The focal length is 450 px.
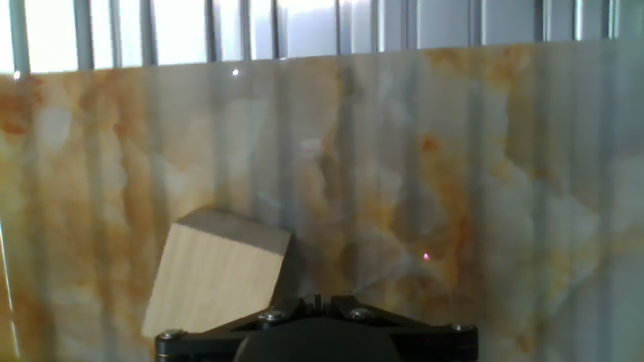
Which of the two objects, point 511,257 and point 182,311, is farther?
point 511,257

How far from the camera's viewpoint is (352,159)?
0.284 metres

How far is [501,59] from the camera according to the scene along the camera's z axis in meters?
0.278

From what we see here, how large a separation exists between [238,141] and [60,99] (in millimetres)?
113

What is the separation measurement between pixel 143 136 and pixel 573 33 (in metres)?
0.271

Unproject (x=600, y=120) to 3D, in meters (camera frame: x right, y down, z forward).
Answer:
(0.169, -0.035, 0.281)

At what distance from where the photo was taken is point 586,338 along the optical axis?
294 millimetres

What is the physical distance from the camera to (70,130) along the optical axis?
28.4cm

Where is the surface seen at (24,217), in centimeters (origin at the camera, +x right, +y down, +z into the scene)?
(-19.0, 2.6, 29.0)

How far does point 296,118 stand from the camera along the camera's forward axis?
0.925 ft

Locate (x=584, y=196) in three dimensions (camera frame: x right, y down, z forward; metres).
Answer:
(0.162, 0.012, 0.285)

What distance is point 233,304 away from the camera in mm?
235

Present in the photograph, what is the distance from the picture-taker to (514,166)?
0.931 ft

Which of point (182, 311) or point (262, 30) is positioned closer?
point (182, 311)

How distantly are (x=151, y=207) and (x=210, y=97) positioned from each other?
79 mm

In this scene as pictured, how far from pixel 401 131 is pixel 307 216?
8.0cm

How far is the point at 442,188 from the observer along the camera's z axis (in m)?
0.286

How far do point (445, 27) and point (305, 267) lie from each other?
0.567 feet

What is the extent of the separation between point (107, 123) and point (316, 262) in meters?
0.157

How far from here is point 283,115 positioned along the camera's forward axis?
0.282 metres
